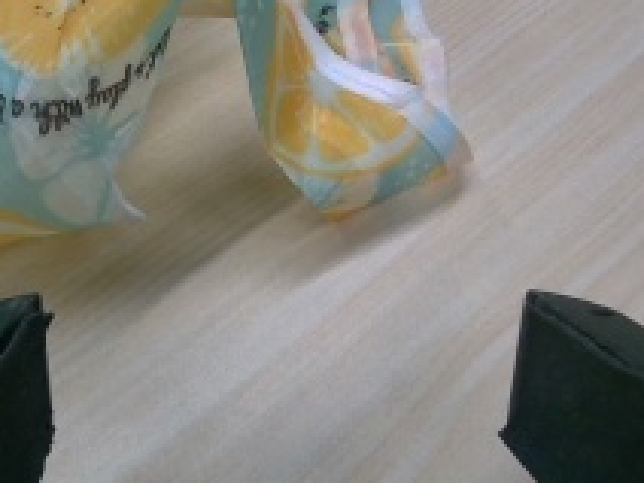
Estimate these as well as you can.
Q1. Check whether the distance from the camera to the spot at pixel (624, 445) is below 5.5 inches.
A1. Yes

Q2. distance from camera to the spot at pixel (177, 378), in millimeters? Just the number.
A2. 132

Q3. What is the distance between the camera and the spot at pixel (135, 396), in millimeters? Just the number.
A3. 129

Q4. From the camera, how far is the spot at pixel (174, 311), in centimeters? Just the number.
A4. 14.1

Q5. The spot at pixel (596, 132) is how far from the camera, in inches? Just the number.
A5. 7.3

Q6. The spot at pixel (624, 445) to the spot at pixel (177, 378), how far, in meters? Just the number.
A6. 0.084

